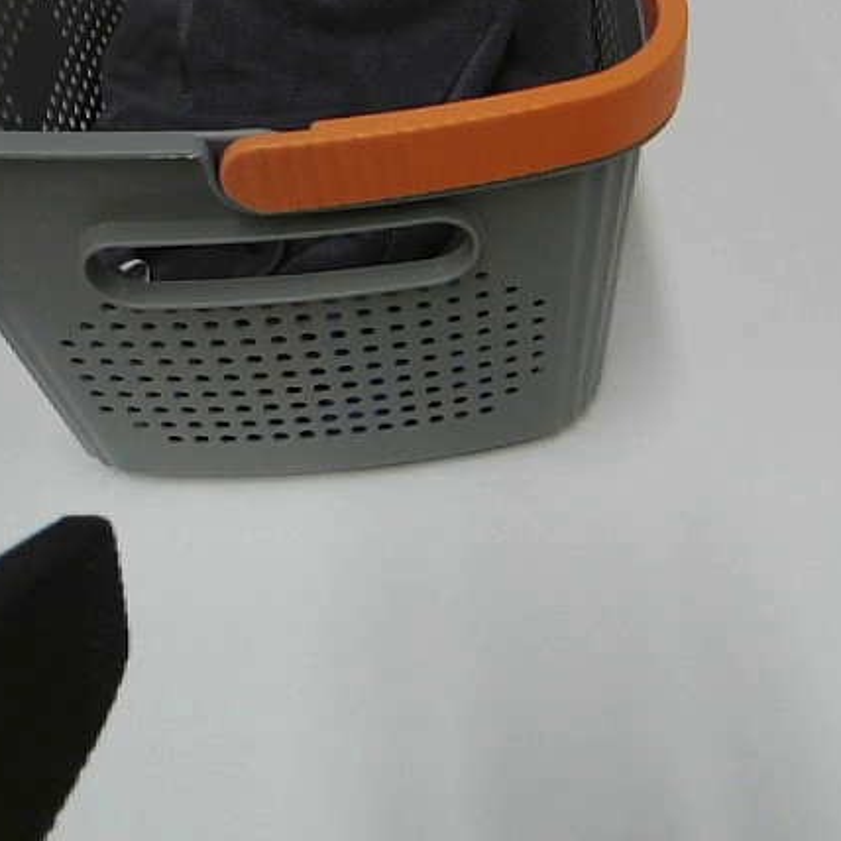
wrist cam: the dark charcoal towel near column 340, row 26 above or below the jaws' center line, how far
Up by 43 mm.
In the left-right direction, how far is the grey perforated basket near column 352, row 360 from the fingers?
Left by 51 mm.
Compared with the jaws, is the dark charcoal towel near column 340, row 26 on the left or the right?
Left.
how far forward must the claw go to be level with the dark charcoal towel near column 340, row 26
355 mm.
